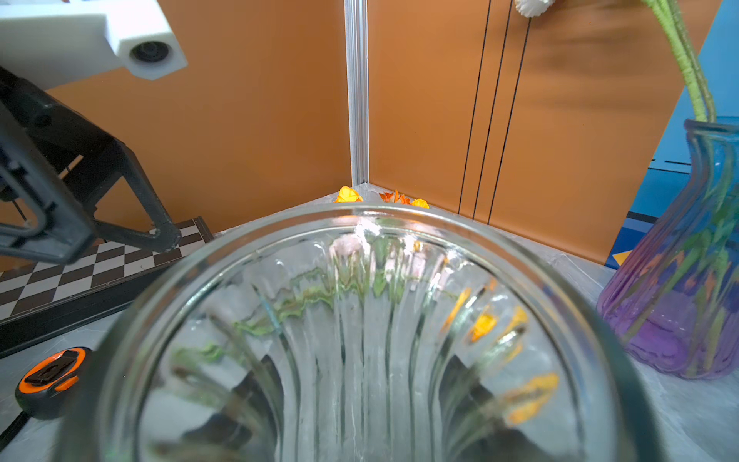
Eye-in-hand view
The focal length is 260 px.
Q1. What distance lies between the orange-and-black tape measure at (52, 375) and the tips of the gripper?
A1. 338 mm

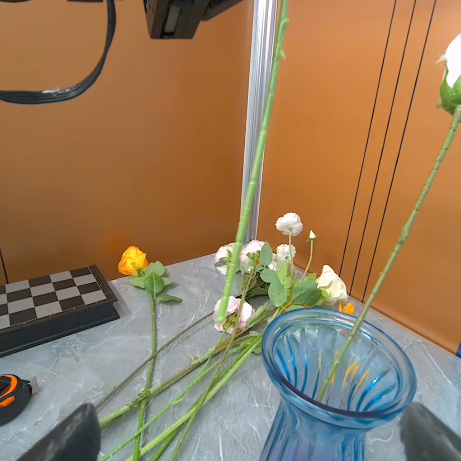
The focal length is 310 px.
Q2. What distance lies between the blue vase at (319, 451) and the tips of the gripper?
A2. 132 mm

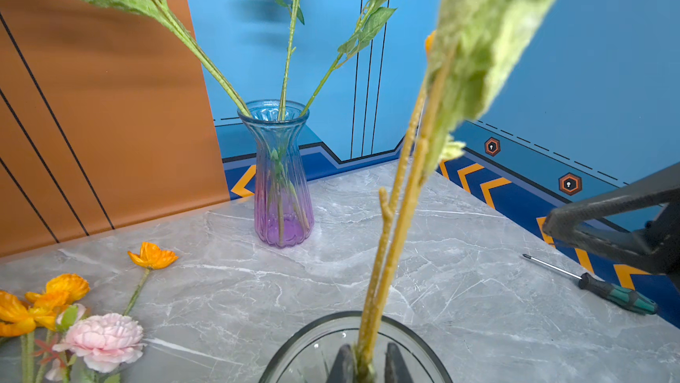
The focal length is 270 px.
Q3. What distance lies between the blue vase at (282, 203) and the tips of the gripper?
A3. 381 mm

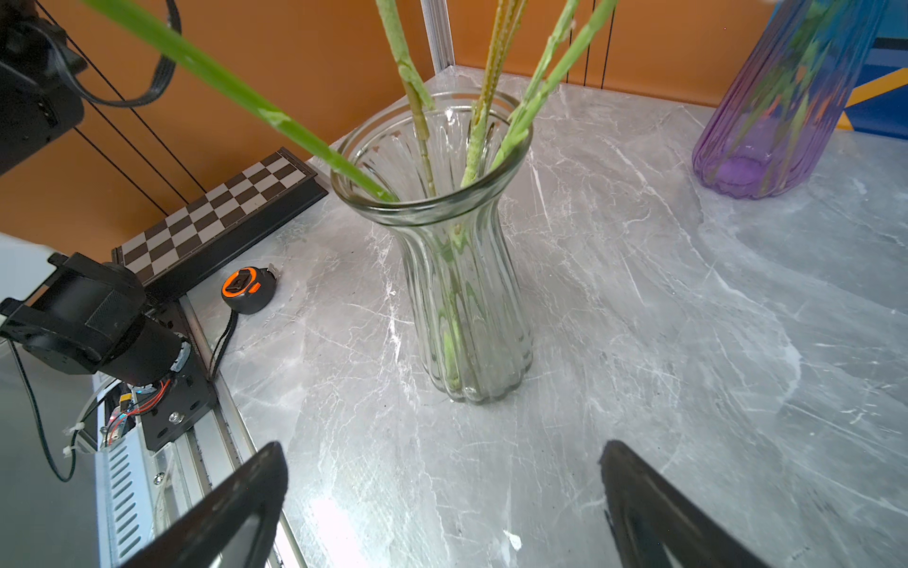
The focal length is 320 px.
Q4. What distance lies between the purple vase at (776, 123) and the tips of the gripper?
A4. 439 mm

